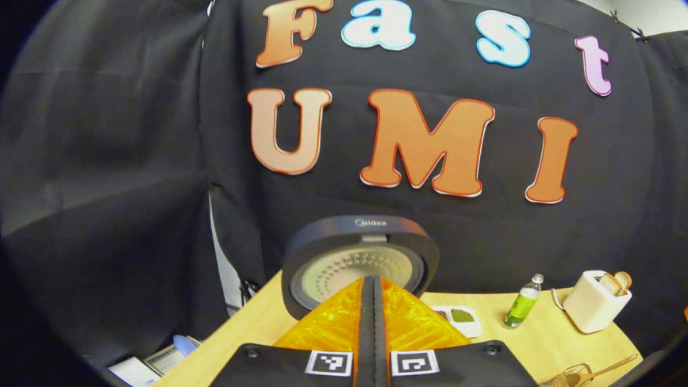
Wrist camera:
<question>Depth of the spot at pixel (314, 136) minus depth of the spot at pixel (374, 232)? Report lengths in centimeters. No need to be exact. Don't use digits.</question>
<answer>Fifty centimetres</answer>
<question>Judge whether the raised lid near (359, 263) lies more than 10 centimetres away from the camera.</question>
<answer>Yep</answer>
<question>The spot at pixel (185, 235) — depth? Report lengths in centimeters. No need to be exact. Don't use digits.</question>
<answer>Eighty-four centimetres</answer>
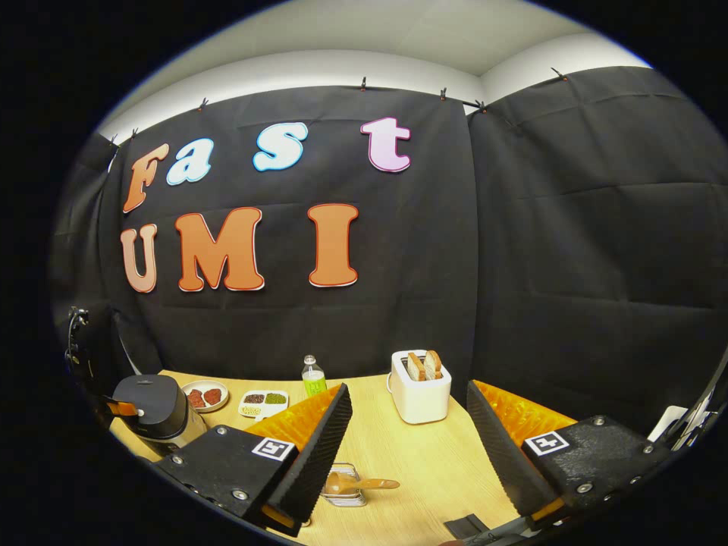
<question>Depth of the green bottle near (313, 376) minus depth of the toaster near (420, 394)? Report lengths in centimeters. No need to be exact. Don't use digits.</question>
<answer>Ten centimetres</answer>
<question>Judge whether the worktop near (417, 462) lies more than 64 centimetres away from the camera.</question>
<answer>Nope</answer>
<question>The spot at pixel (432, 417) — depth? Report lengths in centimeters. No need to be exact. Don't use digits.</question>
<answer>Forty-nine centimetres</answer>
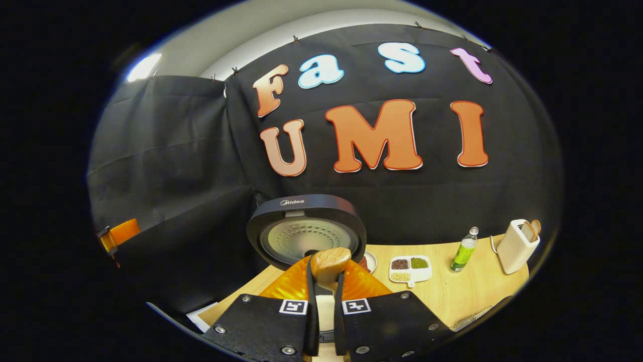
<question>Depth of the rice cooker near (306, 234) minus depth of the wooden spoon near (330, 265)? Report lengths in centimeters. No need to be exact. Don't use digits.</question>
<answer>Twenty-one centimetres</answer>
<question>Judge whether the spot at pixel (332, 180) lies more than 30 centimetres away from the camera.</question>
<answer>Yep</answer>
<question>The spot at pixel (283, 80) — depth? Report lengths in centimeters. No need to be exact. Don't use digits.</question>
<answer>Sixty-nine centimetres</answer>
